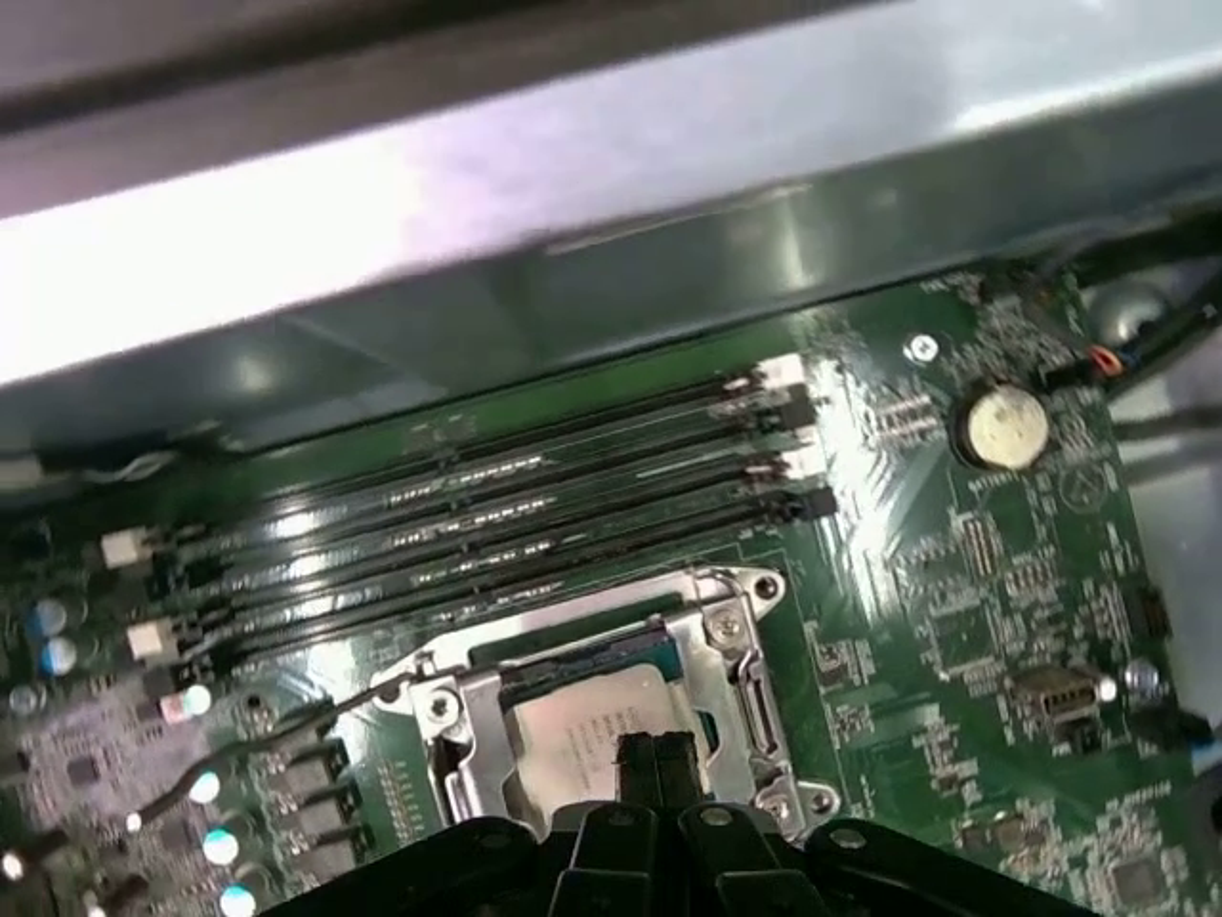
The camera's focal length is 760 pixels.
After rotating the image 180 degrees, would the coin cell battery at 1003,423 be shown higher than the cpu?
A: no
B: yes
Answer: A
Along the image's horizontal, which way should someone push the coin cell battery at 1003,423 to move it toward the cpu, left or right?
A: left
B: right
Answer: A
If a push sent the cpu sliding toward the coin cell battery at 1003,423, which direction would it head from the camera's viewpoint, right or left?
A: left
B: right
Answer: B
